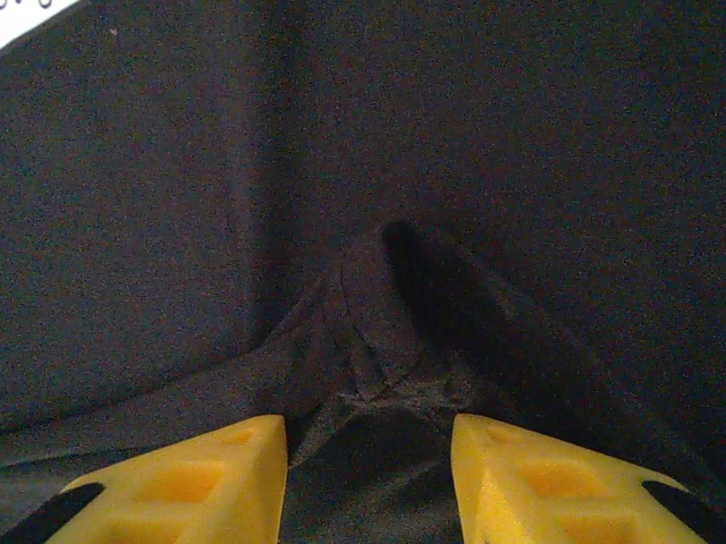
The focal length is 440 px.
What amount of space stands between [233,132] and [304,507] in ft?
0.291

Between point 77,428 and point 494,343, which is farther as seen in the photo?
point 77,428

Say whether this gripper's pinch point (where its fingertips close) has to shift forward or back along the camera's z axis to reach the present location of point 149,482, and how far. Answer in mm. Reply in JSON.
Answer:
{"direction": "back", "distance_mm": 27}

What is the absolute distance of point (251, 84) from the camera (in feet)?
0.301

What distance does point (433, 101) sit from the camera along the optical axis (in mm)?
82

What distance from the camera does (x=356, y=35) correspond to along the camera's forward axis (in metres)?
0.083

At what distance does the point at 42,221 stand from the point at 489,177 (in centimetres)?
11.6

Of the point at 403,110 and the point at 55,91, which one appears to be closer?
the point at 403,110

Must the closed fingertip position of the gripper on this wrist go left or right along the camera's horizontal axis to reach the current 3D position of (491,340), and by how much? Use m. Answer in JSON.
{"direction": "right", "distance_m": 0.025}

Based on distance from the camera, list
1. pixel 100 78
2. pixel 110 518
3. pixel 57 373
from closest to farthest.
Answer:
pixel 110 518
pixel 100 78
pixel 57 373

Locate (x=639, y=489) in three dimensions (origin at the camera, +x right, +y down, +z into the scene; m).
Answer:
(0.038, 0.031, 0.061)

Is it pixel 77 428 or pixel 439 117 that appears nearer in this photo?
pixel 439 117

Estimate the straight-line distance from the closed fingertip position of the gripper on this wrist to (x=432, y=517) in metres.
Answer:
0.027

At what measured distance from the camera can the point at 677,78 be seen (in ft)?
0.230

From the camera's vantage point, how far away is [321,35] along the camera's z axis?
0.085m

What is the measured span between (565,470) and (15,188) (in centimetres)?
14.6

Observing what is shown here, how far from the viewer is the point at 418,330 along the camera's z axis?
0.299ft

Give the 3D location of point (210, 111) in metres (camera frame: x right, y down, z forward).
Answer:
(-0.034, -0.034, 0.096)

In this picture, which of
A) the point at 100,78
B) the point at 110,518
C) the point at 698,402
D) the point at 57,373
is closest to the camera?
the point at 110,518

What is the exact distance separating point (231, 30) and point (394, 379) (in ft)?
0.259

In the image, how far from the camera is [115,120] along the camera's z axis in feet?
0.342

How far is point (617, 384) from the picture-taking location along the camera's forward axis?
85mm

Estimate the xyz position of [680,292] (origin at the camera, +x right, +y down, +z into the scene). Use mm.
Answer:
(54, 4, 76)

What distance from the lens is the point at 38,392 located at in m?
0.132

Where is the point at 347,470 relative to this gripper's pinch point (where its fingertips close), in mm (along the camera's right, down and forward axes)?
(-5, 11, 8)

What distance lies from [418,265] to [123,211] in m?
0.075
